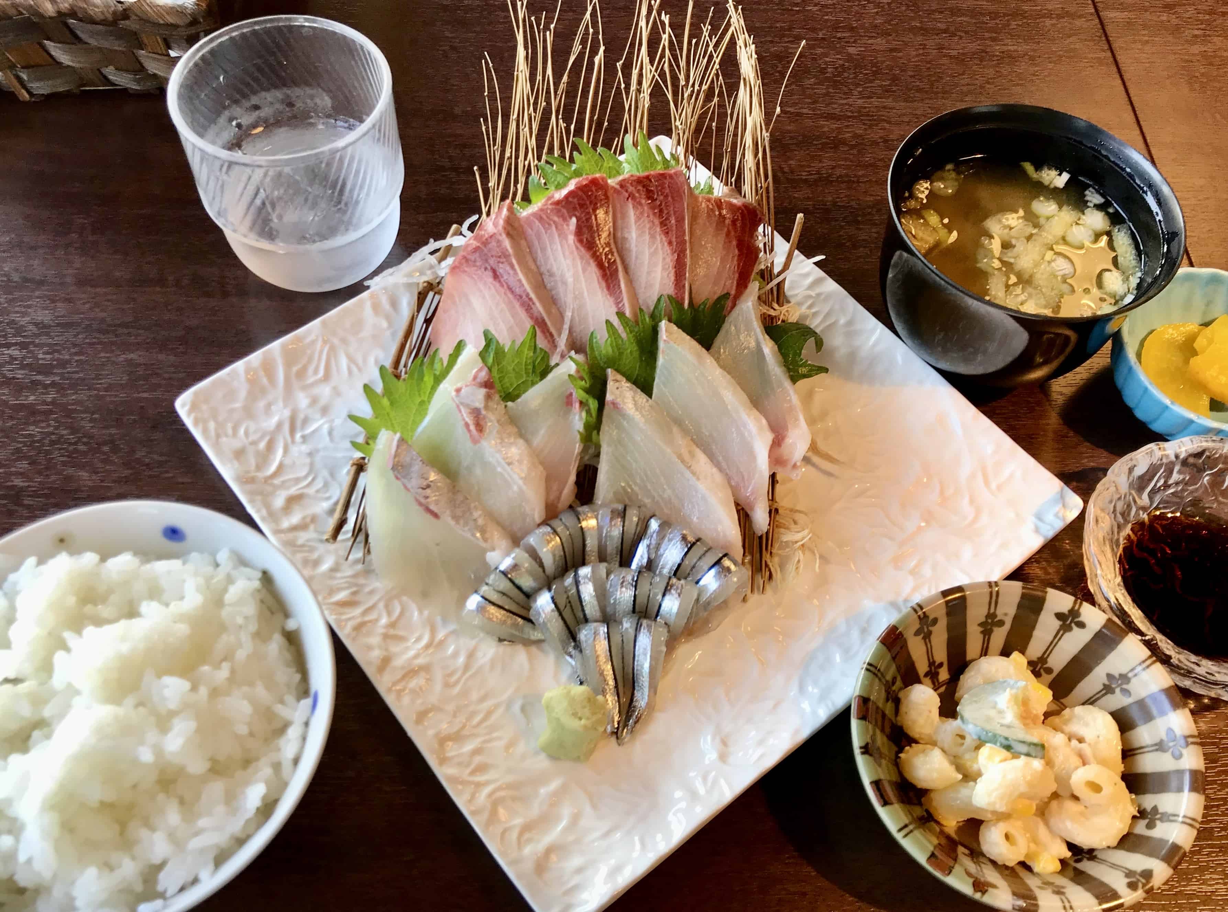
What's the range from the camera to the small silver fish sashimi at pixel <603, 577>?
Approx. 0.347 m
Quick one: depth of the cucumber slice in salad at pixel <1000, 718>?
Approx. 0.308 m
What is the direct line distance between the yellow pickled radish at pixel <1175, 365> and the miso soup at pixel <1023, 236>?
Approx. 0.068 m
What distance separates the miso soup from the camera?
Approx. 0.409 m
What's the as-the-crow-flies distance from point <285, 382> to the small silver fish sashimi at pixel <603, 577>?
Approx. 0.132 m
From where this photo was taken, how far away is point <1225, 179>?
Approx. 0.485 m
Any idea how far the clear plastic cup at pixel <292, 146> is from the cucumber slice in salad at pixel <1000, 718>?
Approx. 0.307 m
Relative to the camera, is point <808, 128> nearer than the yellow pickled radish at pixel <1175, 365>? Answer yes or no.
No
